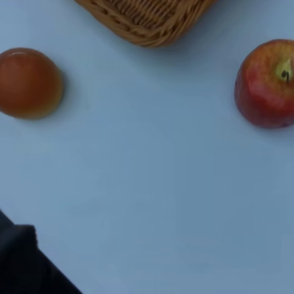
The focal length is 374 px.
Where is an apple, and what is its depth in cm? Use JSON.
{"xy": [280, 82], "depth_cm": 31.0}
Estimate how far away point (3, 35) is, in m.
0.391
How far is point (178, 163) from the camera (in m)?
0.365
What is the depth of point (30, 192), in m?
0.358
